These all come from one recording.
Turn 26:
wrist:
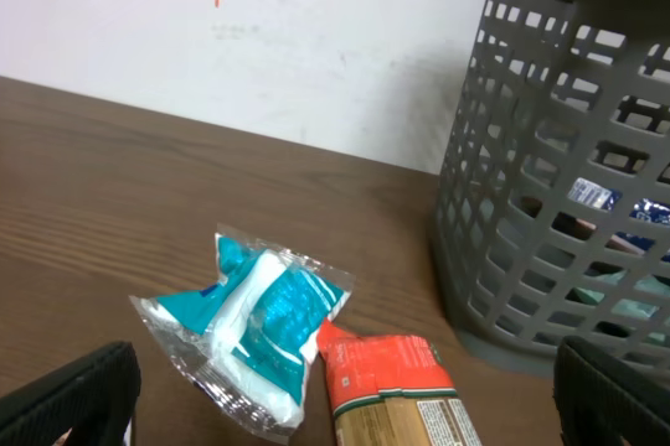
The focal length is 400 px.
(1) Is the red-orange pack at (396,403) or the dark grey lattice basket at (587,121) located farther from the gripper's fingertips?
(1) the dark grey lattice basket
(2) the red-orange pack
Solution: 1
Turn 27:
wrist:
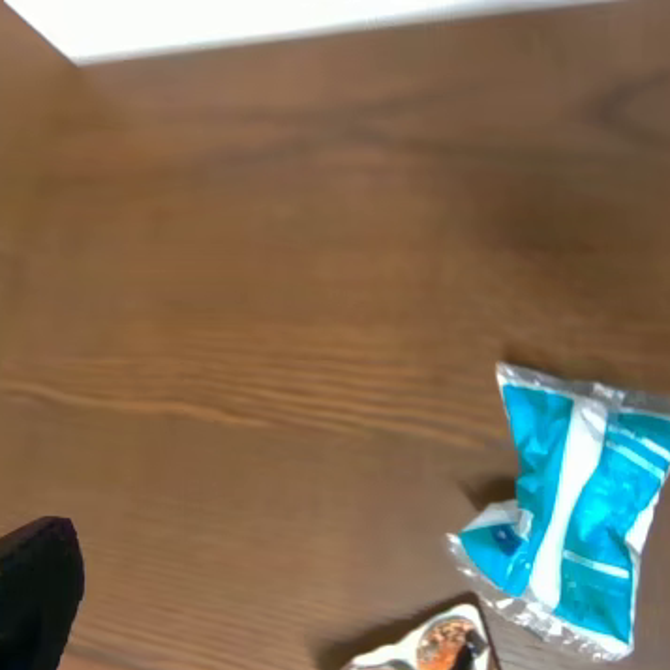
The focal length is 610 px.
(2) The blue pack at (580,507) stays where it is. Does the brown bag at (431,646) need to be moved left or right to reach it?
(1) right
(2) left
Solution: 1
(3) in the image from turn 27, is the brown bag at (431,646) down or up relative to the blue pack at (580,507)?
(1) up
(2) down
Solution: 2
